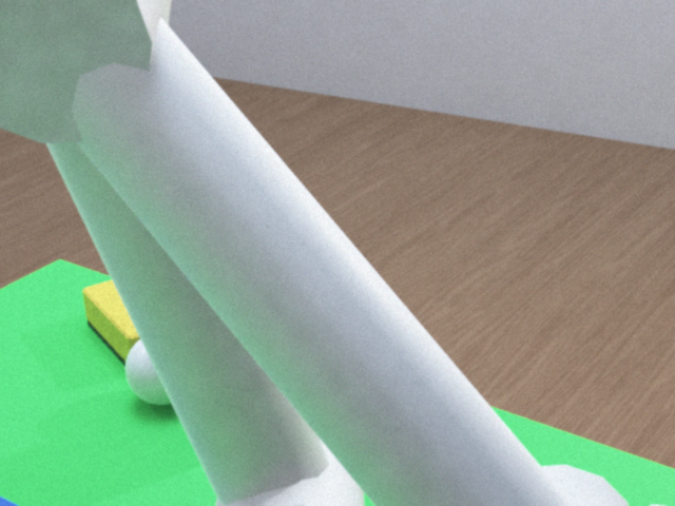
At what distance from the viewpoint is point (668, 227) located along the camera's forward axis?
2818 mm

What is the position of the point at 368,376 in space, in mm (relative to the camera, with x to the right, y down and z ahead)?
(12, 48, 447)

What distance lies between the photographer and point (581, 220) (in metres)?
2.870

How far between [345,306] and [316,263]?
2.1 centimetres

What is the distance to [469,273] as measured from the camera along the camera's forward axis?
264.0 centimetres

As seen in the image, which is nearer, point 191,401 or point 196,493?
point 191,401

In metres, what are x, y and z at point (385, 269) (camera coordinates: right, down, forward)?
(0.112, 0.038, 2.676)

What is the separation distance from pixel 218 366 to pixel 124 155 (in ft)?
0.416

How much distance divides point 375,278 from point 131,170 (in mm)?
109

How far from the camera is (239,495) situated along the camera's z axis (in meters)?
0.586

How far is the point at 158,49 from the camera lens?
1.566 ft

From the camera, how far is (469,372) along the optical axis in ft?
7.423

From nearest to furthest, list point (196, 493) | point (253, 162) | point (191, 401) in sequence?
point (253, 162) → point (191, 401) → point (196, 493)

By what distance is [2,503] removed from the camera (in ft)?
2.582

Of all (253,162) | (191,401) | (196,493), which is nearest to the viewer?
(253,162)

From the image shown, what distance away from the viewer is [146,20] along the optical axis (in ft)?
1.525

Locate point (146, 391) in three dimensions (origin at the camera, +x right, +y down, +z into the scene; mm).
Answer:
(-147, 107, 889)

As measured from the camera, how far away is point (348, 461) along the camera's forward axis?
0.459m

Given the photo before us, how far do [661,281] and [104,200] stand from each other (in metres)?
2.218

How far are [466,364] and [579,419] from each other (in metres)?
0.276

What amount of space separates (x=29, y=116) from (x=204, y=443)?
190 millimetres
